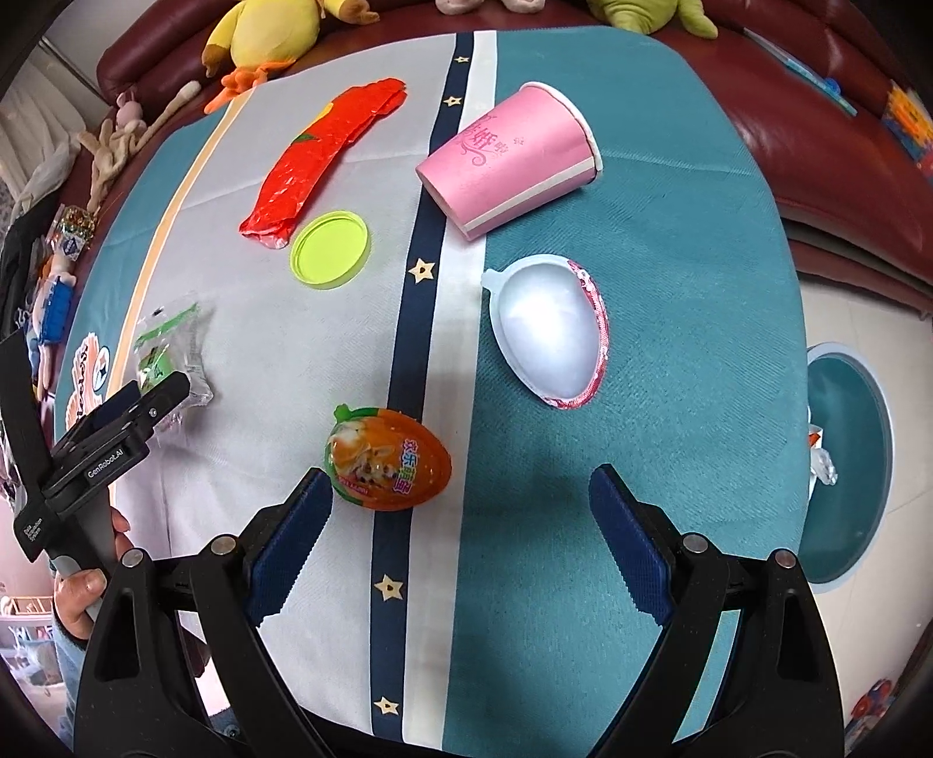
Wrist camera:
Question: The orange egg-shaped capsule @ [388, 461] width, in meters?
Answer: Around 0.065 m across.

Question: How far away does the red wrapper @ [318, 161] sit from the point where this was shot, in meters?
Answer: About 0.217 m.

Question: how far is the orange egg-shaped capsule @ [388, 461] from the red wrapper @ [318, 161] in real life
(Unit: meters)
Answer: They're about 0.220 m apart.

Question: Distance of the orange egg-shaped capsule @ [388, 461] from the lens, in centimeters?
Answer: Estimated at 16.2 cm.

